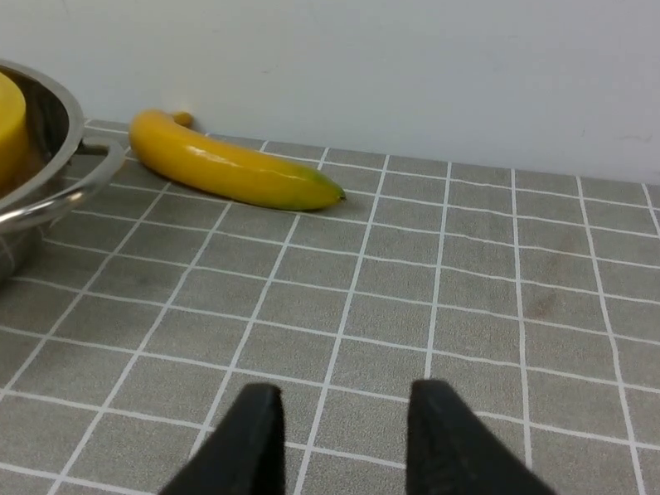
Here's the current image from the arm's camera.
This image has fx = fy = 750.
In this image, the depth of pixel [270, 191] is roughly 45.8 centimeters.
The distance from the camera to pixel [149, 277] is 40.2 centimeters.
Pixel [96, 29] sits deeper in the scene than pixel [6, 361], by 18.4 centimeters.
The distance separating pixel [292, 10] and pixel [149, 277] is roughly 21.0 centimeters.
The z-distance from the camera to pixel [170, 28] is 51.8 centimeters.
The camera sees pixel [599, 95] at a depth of 49.9 centimeters.
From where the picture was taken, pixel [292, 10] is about 49.6 centimeters away.
